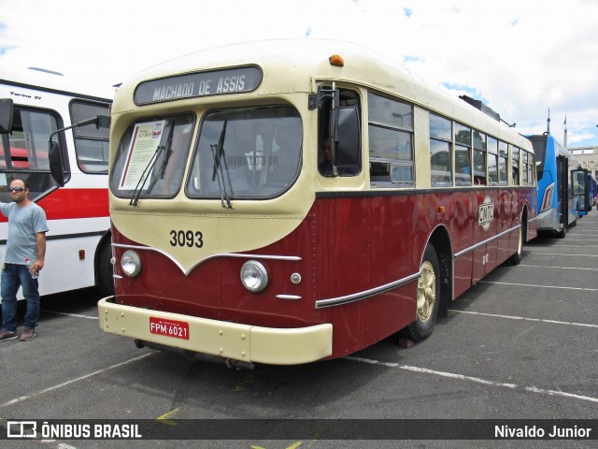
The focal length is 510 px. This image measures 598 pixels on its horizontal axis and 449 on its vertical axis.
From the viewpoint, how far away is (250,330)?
11.8 ft

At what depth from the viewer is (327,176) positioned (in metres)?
3.75

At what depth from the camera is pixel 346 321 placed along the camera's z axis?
3885 millimetres

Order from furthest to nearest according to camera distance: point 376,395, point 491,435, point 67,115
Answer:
1. point 67,115
2. point 376,395
3. point 491,435

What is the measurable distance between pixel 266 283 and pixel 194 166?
3.80ft

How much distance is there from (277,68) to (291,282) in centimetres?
158

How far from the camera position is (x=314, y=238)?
365 cm

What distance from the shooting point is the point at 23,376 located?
15.4ft

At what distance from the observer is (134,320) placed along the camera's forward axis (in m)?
4.20

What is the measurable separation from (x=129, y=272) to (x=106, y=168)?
3.24 meters

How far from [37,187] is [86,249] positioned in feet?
3.35

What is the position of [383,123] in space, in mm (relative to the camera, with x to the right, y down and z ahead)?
(722, -857, 4332)

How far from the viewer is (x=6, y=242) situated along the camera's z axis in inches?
235

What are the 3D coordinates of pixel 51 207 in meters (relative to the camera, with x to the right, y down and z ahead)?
(-3.13, -0.22, 6.43)

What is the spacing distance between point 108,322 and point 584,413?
3872 mm

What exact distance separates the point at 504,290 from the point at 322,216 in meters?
5.73

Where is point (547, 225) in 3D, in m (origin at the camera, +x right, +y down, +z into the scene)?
(7.42, 0.04, 15.18)

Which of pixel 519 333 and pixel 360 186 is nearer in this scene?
pixel 360 186

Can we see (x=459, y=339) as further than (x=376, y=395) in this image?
Yes

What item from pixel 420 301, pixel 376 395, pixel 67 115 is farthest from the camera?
pixel 67 115

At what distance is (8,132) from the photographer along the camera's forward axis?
558 cm

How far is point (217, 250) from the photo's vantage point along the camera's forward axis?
3969mm

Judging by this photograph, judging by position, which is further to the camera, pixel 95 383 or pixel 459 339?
pixel 459 339
